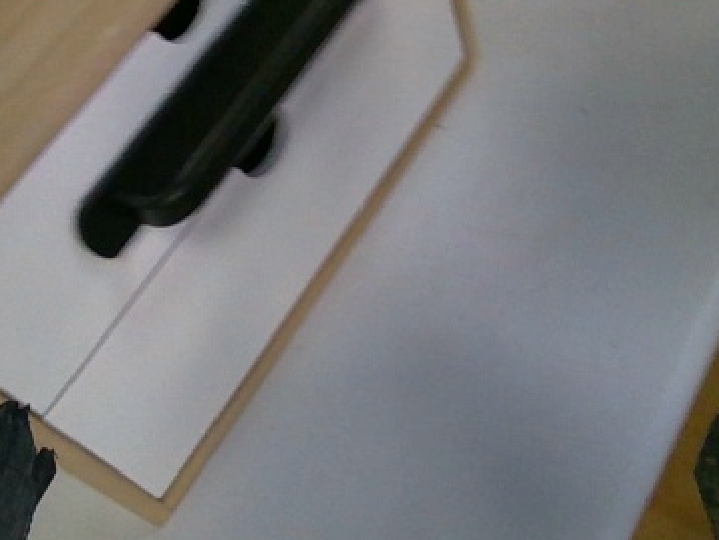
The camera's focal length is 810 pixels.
<question>Find the distance between the spot at 427,353 and the camera.</question>
<answer>41.8 cm</answer>
<question>What's the 3D distance the spot at 474,61 to the spot at 427,353?</question>
<answer>21.0 cm</answer>
<question>Check whether the distance from the camera to the spot at 474,61 exceeds 100 cm. Yes or no?</question>
<answer>No</answer>
<question>What's the depth to the spot at 667,172?</question>
<answer>43.8 cm</answer>
<question>So how far away from us is the spot at 464,158 in this picture?</question>
<answer>48.8 cm</answer>
<question>Is the spot at 268,309 at less than 70 cm from the camera? Yes or no?</question>
<answer>Yes</answer>
<question>Which object lies further away from the lens, the spot at 456,244 or the spot at 127,434?</question>
<answer>The spot at 456,244</answer>
<question>Taking depth into account, what's the distance between the spot at 268,309 and the spot at 464,158?</question>
<answer>15.4 cm</answer>
